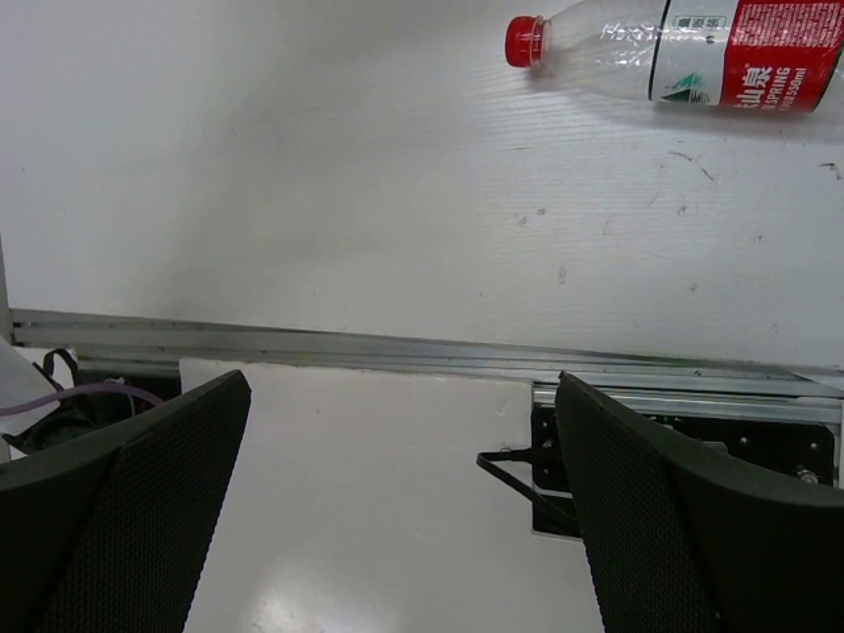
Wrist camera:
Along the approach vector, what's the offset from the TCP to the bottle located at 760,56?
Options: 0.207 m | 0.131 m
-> 0.207 m
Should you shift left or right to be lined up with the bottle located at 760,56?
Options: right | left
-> right
